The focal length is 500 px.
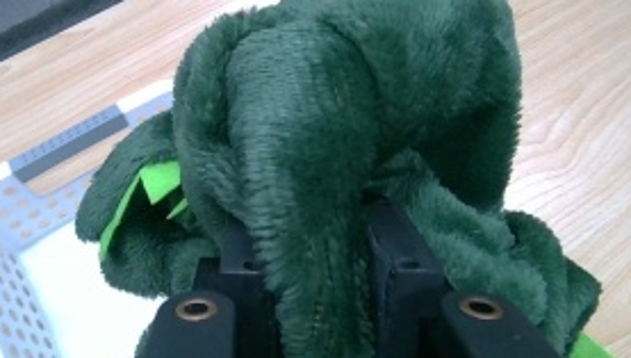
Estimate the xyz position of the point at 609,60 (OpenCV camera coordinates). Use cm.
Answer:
(24.0, -9.7, 44.0)

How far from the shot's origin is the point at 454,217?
104 millimetres

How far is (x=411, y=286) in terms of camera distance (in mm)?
75

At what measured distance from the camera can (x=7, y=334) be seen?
0.836 feet

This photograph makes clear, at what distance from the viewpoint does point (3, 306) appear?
270 millimetres

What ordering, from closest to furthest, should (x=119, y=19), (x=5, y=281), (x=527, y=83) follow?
(x=5, y=281), (x=527, y=83), (x=119, y=19)

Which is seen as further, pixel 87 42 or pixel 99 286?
pixel 87 42

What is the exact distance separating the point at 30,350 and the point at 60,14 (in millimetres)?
1288

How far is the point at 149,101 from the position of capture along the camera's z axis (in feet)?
1.057

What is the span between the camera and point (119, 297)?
0.327 meters

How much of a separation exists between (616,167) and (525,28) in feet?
0.478

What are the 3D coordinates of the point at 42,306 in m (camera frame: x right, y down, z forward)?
(-0.190, 0.089, 0.320)

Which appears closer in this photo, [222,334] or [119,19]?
[222,334]

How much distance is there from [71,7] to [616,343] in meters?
1.427

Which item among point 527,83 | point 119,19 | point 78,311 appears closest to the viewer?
point 78,311

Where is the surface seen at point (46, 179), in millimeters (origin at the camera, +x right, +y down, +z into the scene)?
(-194, 0, 337)

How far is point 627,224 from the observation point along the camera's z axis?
1.201 ft

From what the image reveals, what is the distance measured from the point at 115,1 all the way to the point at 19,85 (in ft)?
3.354

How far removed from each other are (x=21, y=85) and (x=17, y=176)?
0.551 ft

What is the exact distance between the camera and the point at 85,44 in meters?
0.446

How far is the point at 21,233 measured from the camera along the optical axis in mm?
327

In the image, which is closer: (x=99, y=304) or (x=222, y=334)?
(x=222, y=334)

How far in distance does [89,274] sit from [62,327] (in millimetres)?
40
